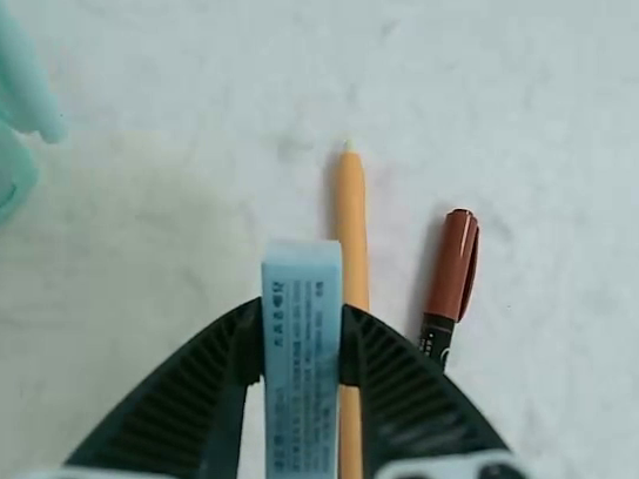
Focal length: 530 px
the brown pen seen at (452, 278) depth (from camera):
21cm
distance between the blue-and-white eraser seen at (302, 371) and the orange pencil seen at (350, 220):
9cm
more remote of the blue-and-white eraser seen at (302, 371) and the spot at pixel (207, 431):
the blue-and-white eraser seen at (302, 371)
